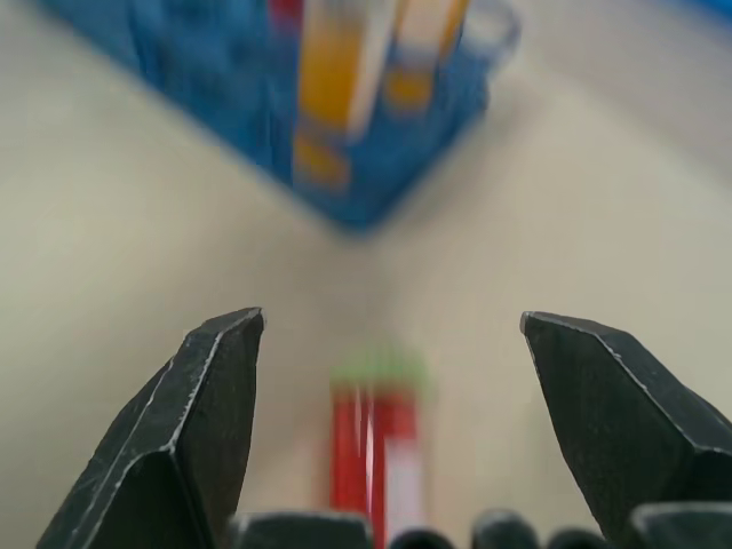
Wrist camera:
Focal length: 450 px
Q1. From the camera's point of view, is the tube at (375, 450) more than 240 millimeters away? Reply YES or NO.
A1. NO.

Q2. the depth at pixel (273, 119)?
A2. 18.2 centimeters.

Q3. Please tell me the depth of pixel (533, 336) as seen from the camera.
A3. 9.9 centimeters.

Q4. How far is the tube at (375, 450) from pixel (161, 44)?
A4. 18.1 centimeters.

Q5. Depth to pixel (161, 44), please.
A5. 18.6 centimeters.

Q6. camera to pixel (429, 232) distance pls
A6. 21.3 centimeters.

